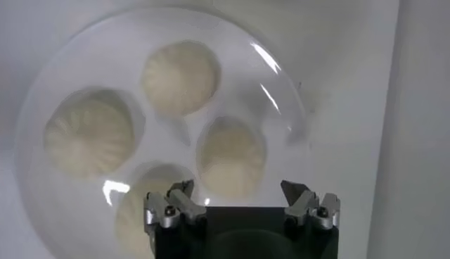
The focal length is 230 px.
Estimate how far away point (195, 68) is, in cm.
27.2
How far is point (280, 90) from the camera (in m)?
0.290
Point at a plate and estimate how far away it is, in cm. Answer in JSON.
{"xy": [71, 203], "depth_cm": 24.2}
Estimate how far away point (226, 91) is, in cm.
28.0
